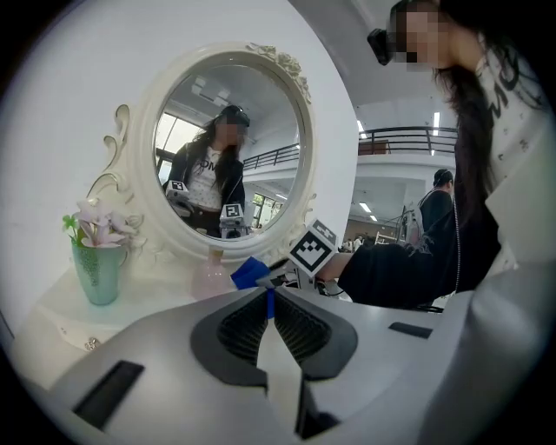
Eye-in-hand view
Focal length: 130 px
(1) distance camera the spot at (247, 286)
Answer in centimetres. Number only.
Solution: 28.3
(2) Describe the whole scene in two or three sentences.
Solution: A gripper with dark, ribbed jaws is in front of a white vanity table that holds a vase of flowers and a pinkish bottle beneath an ornate mirror. A long-haired person with a device on their head stands at the right and is also reflected in the mirror. Behind them is a large white room with an upper-level railing and another person dressed in dark clothes.
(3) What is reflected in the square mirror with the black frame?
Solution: The mirror is oval with a white frame; it reflects a person.
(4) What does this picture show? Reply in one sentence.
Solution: A wrist or hand-held gripper camera looks across a white vanity table with an ornate mirror, while a person wearing head-mounted gear stands on the right.
(5) Could you check if the spot at (364, 114) is closer to the camera than 600 cm? (Y/N)
Solution: Y
(6) Depth reading at the cloth at pixel (248, 271)? Answer in centimetres. Number only.
Solution: 28.5
(7) I'm trying to tell which is farther from the camera, the spot at (227, 231) or the spot at (314, 148).
Solution: spot at (314, 148)
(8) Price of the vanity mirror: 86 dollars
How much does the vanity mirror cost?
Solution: 86 dollars
